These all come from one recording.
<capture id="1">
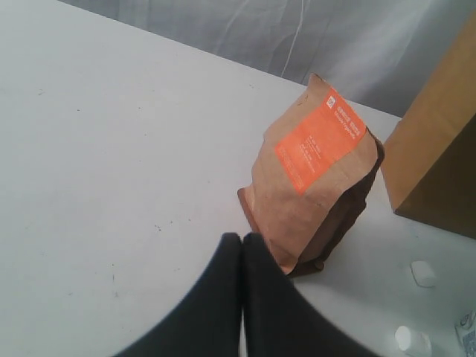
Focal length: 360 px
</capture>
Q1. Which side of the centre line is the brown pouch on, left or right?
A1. Right

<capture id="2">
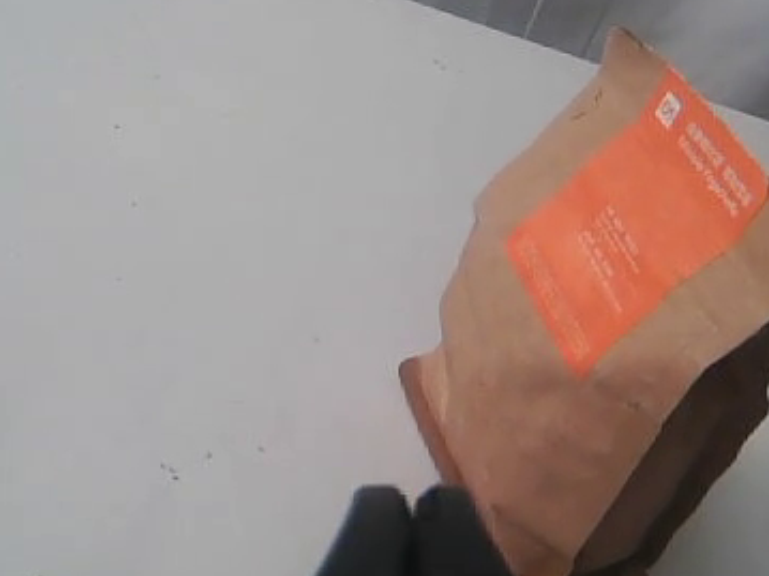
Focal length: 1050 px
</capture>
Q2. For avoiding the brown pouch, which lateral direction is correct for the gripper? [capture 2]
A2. Left

